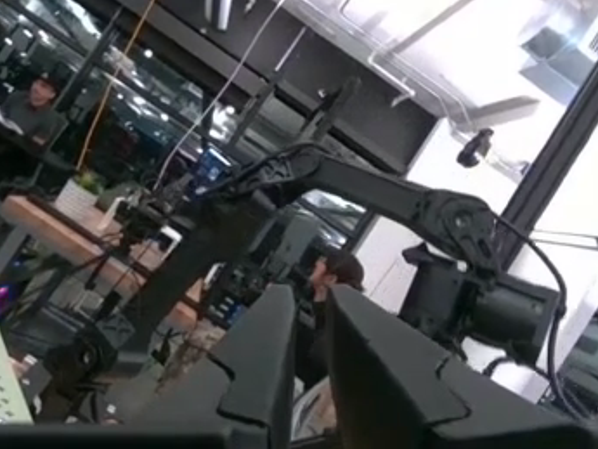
the spot at [344, 333] depth estimate (meters): 0.09
depth of the spot at [26, 281] (meters): 2.60
the spot at [26, 59] observed depth (meters): 4.18
distance camera to the spot at [356, 351] (meters): 0.09
viewer distance to the spot at [118, 165] (meters): 4.25
depth at the spot at [65, 110] (meters): 4.20
camera depth of the spot at [219, 111] (meters): 4.40
Euclidean the spot at [65, 110]–the spot at [26, 281] (meters): 2.04
